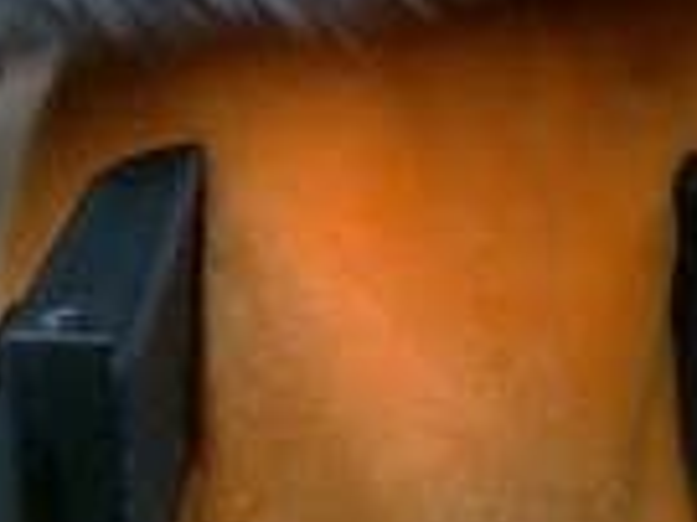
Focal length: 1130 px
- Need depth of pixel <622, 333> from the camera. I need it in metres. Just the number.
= 0.090
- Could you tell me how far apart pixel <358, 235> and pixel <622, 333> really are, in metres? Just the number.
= 0.022
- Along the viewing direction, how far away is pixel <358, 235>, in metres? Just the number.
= 0.088
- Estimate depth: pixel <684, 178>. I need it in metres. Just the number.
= 0.093
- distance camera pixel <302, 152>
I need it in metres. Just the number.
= 0.090
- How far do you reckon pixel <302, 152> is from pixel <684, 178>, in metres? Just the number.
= 0.032
